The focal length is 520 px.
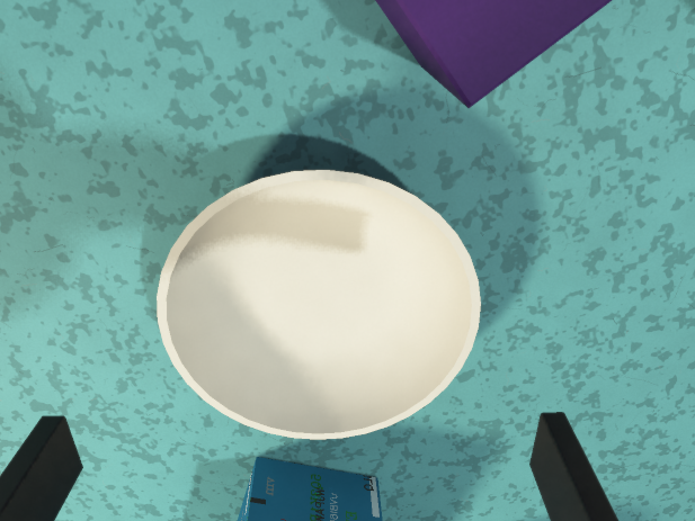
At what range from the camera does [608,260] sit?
0.198 meters

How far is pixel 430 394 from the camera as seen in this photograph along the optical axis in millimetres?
191

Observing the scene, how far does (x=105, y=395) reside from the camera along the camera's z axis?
21.9 centimetres

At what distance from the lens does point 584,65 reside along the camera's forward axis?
0.164 m

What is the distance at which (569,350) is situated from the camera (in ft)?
0.714

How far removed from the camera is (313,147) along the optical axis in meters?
0.173

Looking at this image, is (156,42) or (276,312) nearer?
(156,42)

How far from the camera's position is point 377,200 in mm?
167

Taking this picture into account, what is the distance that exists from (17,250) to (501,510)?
246mm

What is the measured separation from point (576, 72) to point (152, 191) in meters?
0.143

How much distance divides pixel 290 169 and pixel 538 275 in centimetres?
10.2

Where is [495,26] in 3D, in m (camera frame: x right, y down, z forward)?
(0.028, -0.045, 0.100)

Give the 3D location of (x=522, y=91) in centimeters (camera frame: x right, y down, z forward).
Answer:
(5.6, -5.4, 16.7)

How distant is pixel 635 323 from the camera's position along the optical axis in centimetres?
21.2

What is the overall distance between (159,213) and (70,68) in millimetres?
51

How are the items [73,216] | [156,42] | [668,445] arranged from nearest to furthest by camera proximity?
[156,42] → [73,216] → [668,445]

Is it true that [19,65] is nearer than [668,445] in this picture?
Yes

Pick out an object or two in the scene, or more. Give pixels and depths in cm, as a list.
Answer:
- bowl (318, 304): 19.7 cm
